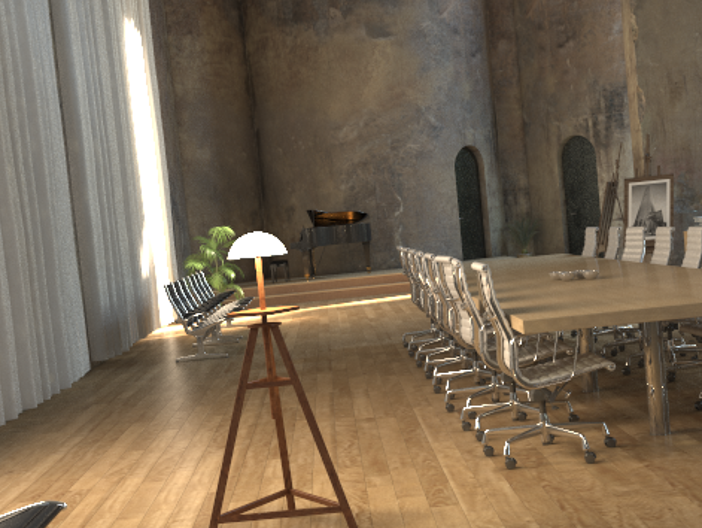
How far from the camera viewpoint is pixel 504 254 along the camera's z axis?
27.3m

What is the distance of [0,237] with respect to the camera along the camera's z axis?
9996 millimetres

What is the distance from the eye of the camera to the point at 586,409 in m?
8.07

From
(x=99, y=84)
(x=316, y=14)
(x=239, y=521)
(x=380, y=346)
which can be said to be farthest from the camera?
(x=316, y=14)

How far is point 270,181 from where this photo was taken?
26.9m

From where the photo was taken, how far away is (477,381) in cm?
932

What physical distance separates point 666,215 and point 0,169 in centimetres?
1005

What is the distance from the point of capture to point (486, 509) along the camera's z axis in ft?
18.4

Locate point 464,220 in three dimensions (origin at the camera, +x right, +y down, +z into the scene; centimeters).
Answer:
(228, -87, 2642)

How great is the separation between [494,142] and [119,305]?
44.6 feet

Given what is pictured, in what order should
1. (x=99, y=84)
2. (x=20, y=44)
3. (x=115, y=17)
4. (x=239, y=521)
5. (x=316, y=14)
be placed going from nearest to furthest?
(x=239, y=521)
(x=20, y=44)
(x=99, y=84)
(x=115, y=17)
(x=316, y=14)

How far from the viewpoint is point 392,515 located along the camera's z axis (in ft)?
18.6

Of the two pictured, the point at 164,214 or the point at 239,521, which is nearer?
the point at 239,521

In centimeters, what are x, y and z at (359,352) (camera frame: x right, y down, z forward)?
(9, 89, 1306)

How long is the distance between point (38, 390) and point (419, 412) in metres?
3.65

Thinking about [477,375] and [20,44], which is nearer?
[477,375]

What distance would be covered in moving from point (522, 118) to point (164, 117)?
797cm

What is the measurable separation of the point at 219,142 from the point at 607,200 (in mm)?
9505

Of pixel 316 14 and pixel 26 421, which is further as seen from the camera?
pixel 316 14

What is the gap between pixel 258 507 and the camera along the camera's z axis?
20.1 ft

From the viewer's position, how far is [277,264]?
24.2m

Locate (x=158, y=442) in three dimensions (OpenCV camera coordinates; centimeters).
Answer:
(-125, 116, 846)

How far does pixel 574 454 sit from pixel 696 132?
531 inches
